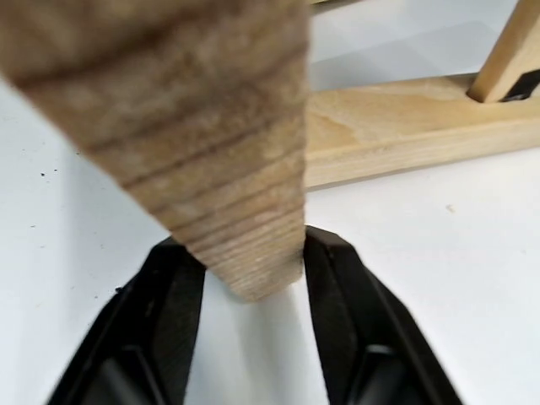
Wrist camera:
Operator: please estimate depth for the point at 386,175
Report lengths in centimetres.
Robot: 11.8 cm
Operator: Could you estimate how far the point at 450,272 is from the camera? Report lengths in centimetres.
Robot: 9.7 cm
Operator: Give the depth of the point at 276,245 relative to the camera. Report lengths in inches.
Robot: 2.8 in
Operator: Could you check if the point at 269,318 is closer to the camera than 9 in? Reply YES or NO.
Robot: YES
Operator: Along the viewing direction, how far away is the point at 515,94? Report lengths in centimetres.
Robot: 11.1 cm
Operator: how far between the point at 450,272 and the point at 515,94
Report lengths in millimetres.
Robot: 86 mm
